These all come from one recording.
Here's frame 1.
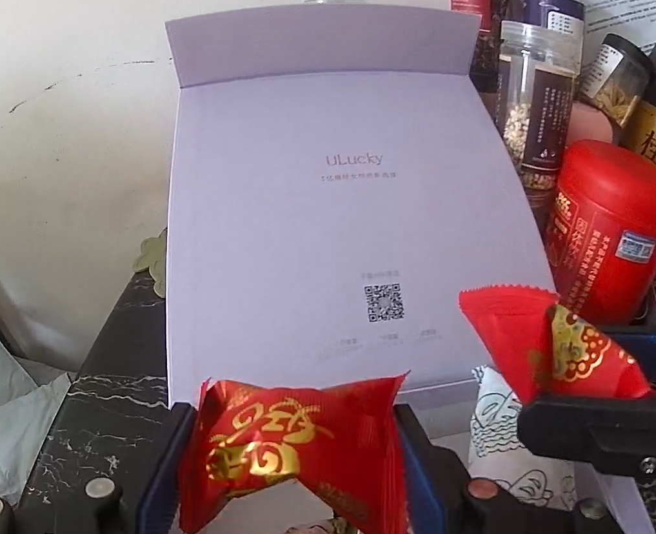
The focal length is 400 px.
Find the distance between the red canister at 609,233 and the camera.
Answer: approximately 21.3 cm
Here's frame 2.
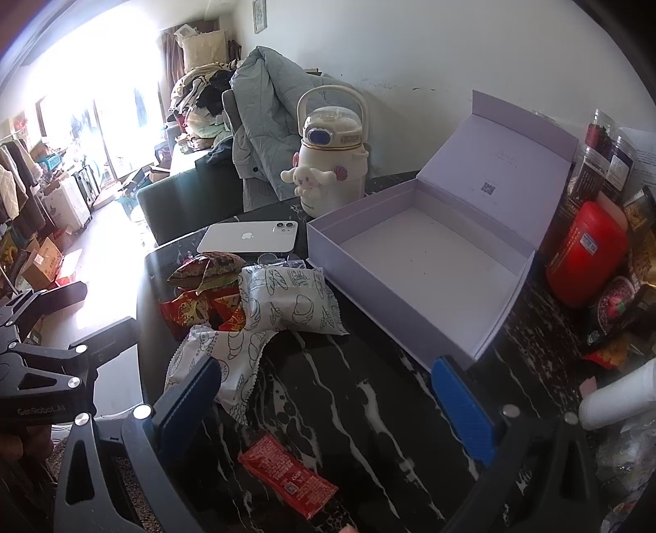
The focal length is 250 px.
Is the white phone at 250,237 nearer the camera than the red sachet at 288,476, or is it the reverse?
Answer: the red sachet
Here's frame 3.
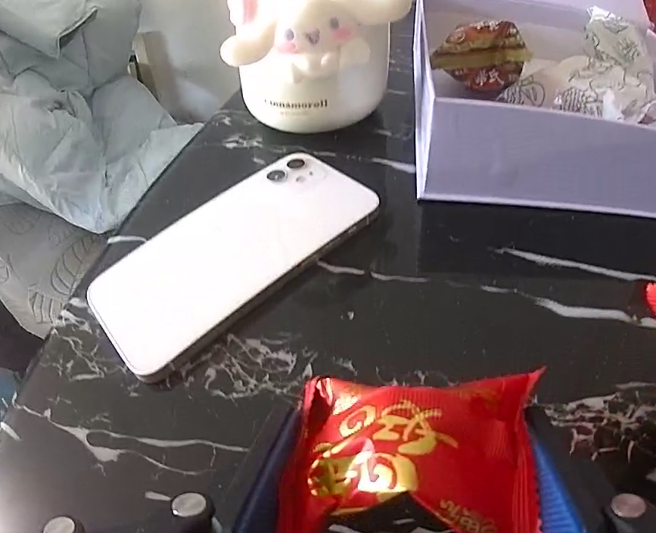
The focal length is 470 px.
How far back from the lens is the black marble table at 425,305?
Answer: approximately 19.8 cm
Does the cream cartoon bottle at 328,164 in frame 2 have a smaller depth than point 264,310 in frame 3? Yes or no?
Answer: no
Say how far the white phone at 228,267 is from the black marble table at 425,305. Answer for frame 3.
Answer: approximately 9.1 cm
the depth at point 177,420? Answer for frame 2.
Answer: approximately 6.5 cm
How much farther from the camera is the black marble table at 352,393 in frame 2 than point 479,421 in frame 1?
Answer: 3.4 cm
